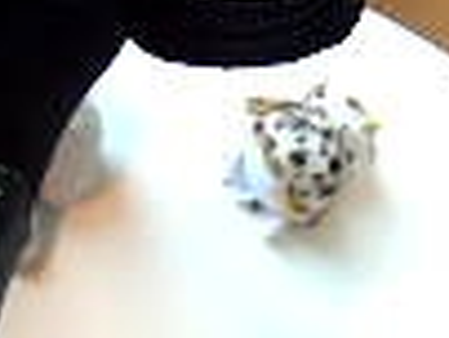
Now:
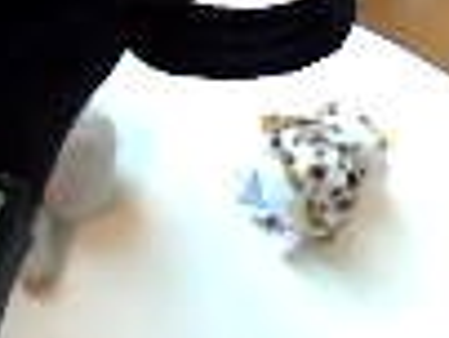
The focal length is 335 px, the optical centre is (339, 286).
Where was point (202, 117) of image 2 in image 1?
[192, 100]
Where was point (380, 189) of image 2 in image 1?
[367, 174]
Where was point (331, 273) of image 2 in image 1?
[317, 259]
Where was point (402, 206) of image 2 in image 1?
[391, 192]
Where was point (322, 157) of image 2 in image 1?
[303, 143]
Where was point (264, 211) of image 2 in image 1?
[248, 195]
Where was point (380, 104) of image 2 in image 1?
[376, 85]
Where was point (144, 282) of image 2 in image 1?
[132, 266]
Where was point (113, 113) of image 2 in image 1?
[103, 97]
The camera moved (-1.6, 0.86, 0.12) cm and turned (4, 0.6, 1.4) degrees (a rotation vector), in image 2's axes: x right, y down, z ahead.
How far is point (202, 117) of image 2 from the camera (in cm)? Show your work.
Same point in image 1: (192, 100)
Lens distortion: too large to triangulate
Depth by eye: about 30.3 cm
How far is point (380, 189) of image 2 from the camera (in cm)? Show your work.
Same point in image 1: (367, 174)
Lens distortion: too large to triangulate
Depth by eye: about 37.0 cm
